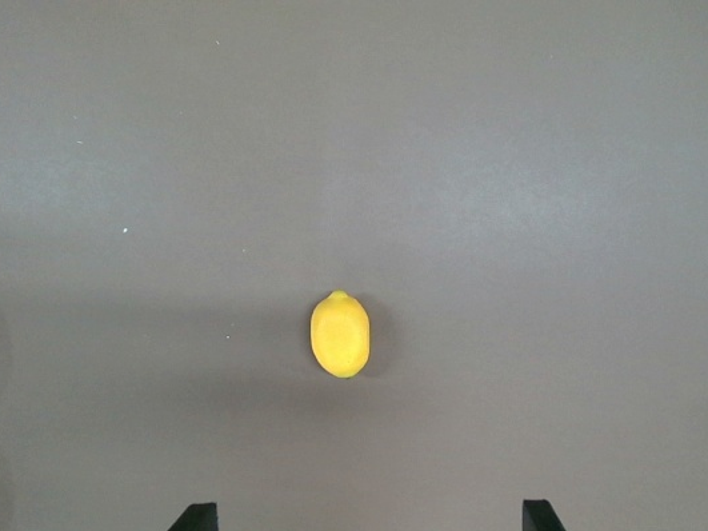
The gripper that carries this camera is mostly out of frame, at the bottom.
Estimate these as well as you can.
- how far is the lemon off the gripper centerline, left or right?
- 5 centimetres left
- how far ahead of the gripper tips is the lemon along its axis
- About 36 centimetres
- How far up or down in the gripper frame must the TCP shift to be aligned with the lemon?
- 2 centimetres up
